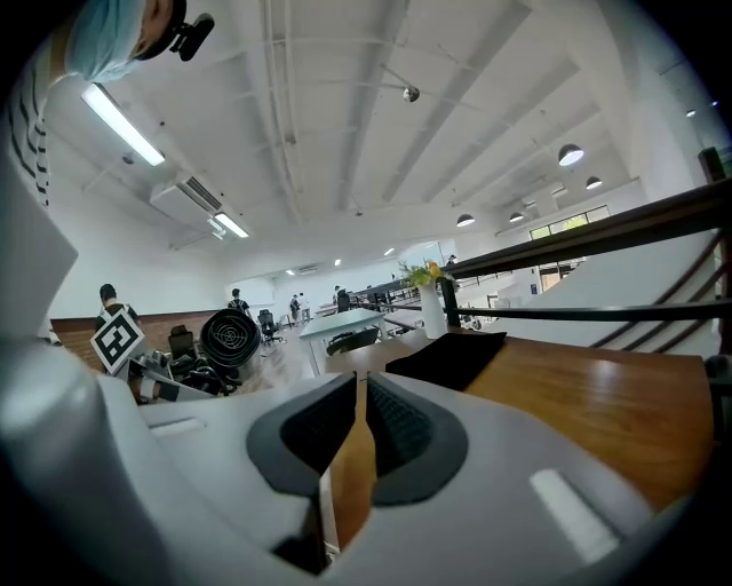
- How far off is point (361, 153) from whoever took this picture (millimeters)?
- Point (361, 153) sits about 2961 mm away.
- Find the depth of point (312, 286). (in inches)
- 207.1 in or so.
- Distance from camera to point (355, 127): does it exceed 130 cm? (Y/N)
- Y
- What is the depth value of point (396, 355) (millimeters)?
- Somewhere near 663 mm.
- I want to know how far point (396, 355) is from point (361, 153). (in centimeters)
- Just about 375.0 cm.
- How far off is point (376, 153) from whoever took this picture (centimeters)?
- Close to 318.8 cm.
